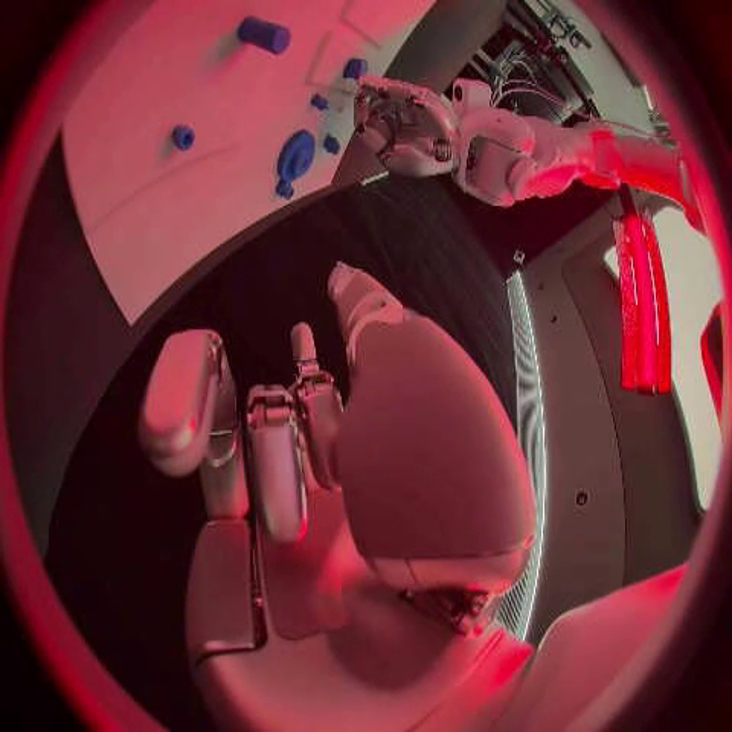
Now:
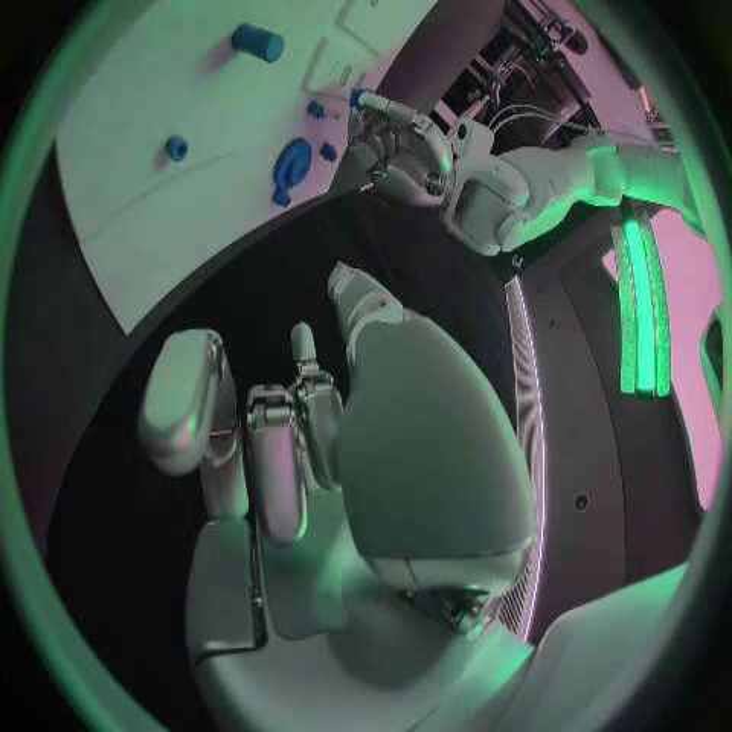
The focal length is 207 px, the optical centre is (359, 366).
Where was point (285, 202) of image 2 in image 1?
[289, 194]
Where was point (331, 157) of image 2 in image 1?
[334, 150]
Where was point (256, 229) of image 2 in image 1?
[260, 221]
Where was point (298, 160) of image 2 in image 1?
[301, 152]
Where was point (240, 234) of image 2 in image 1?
[243, 225]
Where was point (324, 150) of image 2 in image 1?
[327, 142]
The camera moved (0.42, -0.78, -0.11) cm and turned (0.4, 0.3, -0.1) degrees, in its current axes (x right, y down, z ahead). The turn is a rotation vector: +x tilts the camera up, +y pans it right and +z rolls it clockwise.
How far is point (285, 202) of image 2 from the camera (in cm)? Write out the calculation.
Same point in image 1: (289, 194)
Lens distortion: too large to triangulate
Estimated depth: about 24.1 cm
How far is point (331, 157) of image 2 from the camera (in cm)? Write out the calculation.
Same point in image 1: (334, 150)
Lens distortion: small
With the camera's turn undone = (334, 150) rotated by (-0.4, -0.3, 0.1) degrees = (333, 153)
Shift in y = 153 - 157 = -4 px, too small to triangulate
Estimated depth: about 24.8 cm
